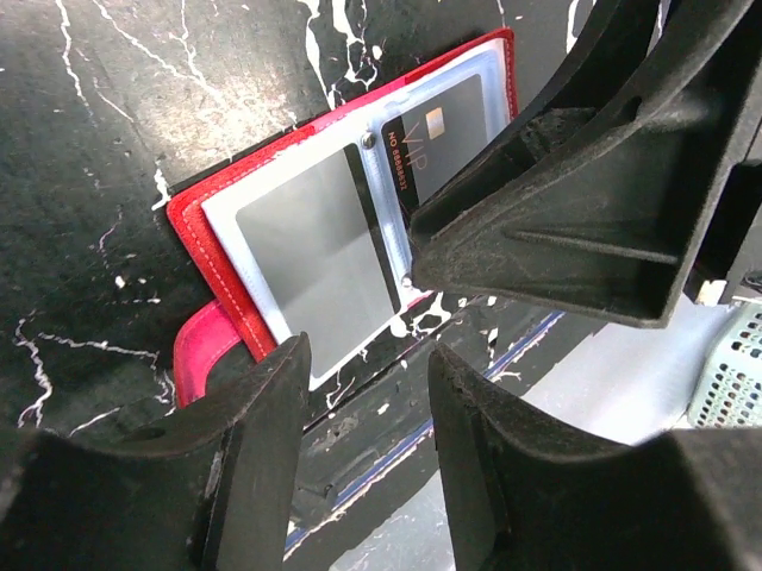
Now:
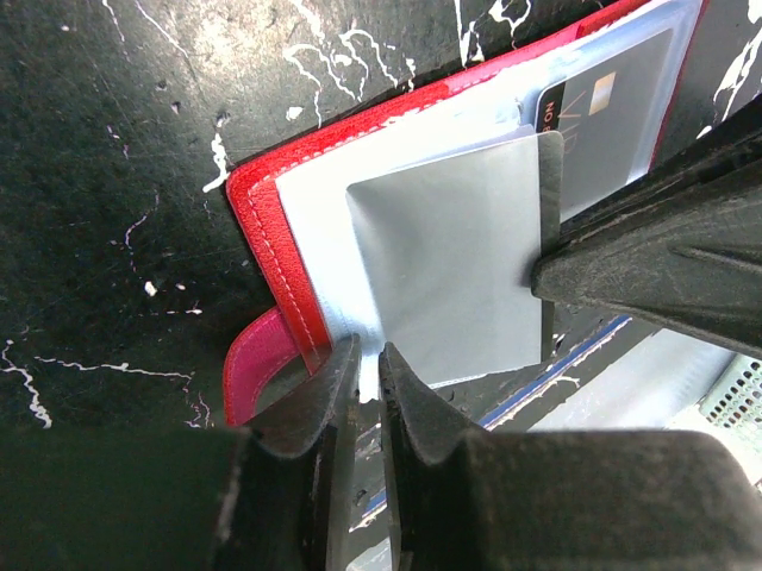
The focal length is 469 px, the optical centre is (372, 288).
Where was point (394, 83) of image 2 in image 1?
[282, 128]
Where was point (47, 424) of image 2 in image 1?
[48, 391]
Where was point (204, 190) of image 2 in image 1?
[152, 209]
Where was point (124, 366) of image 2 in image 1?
[104, 344]
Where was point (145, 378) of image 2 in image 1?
[121, 355]
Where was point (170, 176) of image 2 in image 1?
[128, 199]
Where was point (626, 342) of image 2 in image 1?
[566, 340]
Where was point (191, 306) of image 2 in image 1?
[151, 296]
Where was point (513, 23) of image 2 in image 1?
[366, 82]
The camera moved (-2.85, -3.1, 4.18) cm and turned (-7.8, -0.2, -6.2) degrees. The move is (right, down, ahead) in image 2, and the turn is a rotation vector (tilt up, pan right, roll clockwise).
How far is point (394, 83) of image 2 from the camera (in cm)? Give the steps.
Same point in image 1: (282, 128)
Lens distortion: small
Corrected for the turn = (282, 128) rotated by (7.8, 0.2, 6.2) degrees = (301, 44)
Parallax in x = 301 - 394 = -93 px
Pixels from centre = 301 - 372 = -71 px
Depth = (focal length * move right - pixels from centre * move ahead) / parallax = (469 * (-2.85) - (-71) * 4.18) / (-93) = (-1336.65 - (-296.78)) / (-93) = -1039.87 / (-93) = 11.2 cm
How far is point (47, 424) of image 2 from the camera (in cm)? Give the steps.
Same point in image 1: (48, 391)
Lens distortion: small
Corrected for the turn = (48, 391) rotated by (7.8, 0.2, 6.2) degrees = (50, 291)
Parallax in y = 291 - 424 = -133 px
Pixels from centre = 291 - 288 = 3 px
Depth = (focal length * move down - pixels from centre * move ahead) / parallax = (469 * (-3.1) - 3 * 4.18) / (-133) = (-1453.9 - 12.54) / (-133) = -1466.44 / (-133) = 11.0 cm
